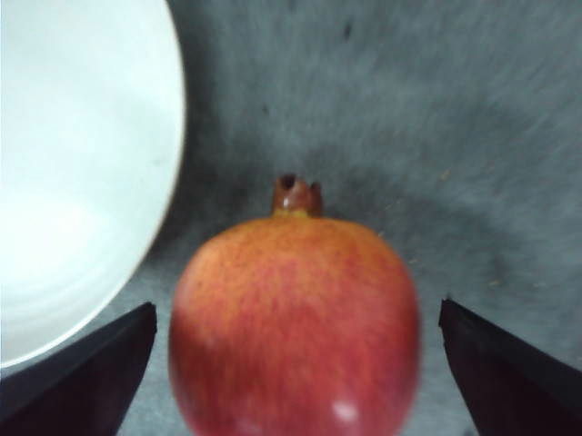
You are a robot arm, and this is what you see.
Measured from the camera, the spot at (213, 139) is 6.5 inches away.
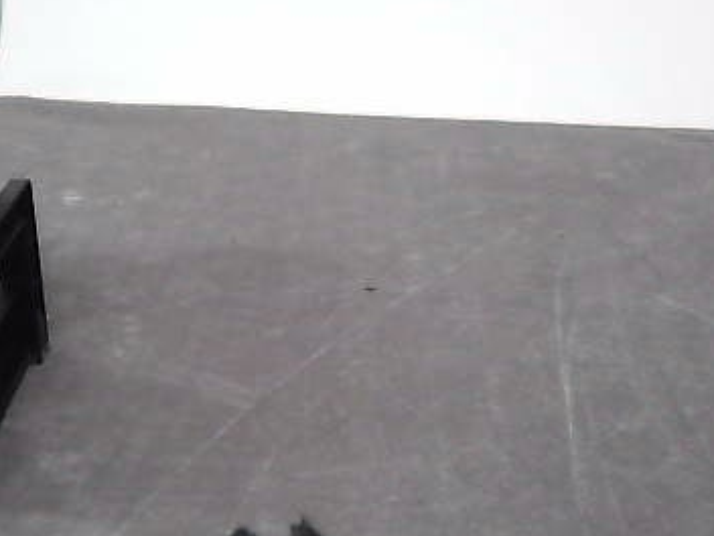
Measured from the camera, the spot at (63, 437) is 13.1 inches away.
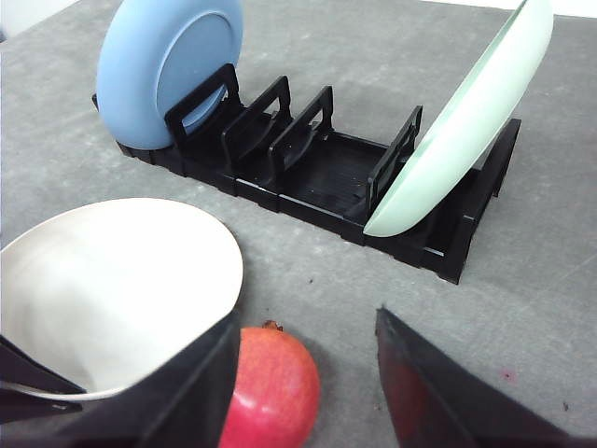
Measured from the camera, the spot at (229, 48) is 17.5 inches away.
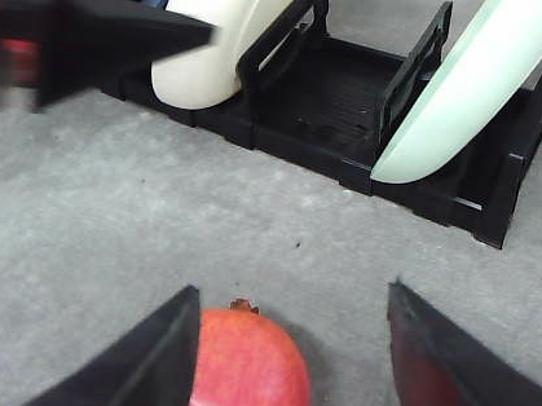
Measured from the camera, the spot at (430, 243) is 13.6 inches away.
